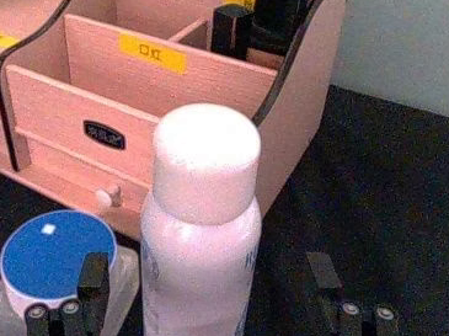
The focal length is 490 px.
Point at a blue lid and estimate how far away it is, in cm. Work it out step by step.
Position in the image: (43, 255)
Edge pixels: (13, 288), (96, 219)
Span in the image = sqrt((96 - 13)**2 + (288 - 219)**2) = 108 px
Real span ~ 5.1 cm
Distance = focal length * real span / span in the image = 490 * 5.1 / 108 = 23.1 cm
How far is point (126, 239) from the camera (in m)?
0.31
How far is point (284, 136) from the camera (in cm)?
30.3
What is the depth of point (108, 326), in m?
0.24
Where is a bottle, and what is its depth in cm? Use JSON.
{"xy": [202, 216], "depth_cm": 15.3}
